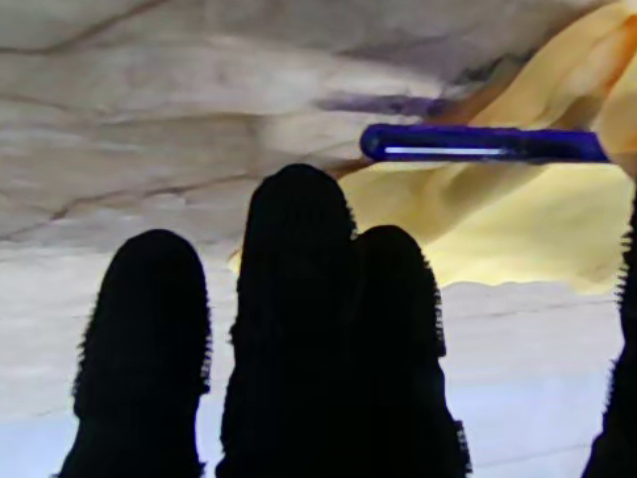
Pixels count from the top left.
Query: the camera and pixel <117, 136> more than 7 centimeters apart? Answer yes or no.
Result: Yes.
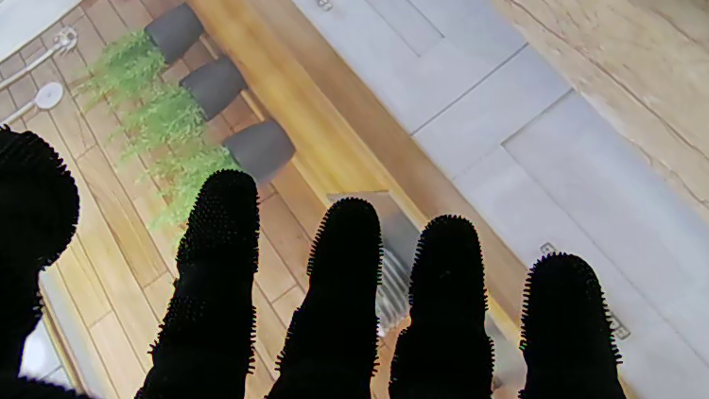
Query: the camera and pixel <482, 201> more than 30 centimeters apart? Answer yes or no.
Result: Yes.
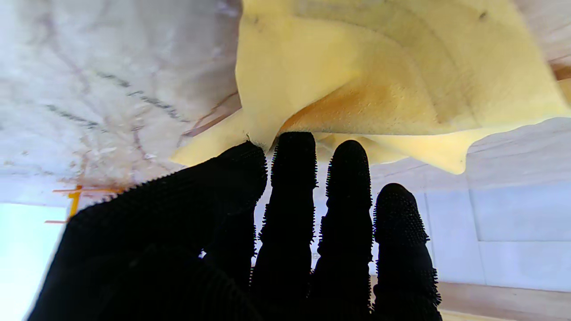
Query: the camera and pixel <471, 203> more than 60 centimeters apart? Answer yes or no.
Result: No.
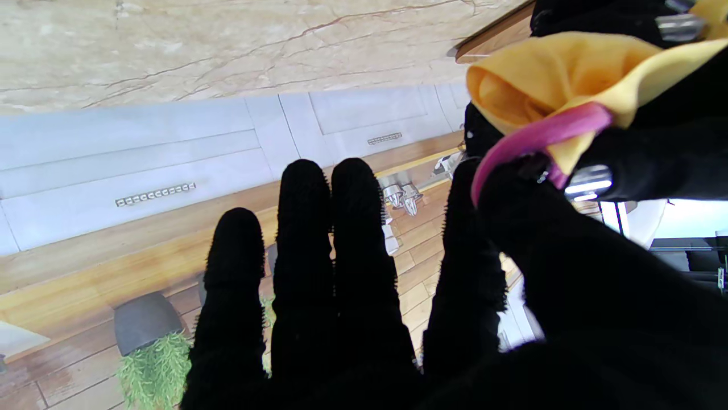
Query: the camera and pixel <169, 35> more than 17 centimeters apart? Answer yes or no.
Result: Yes.
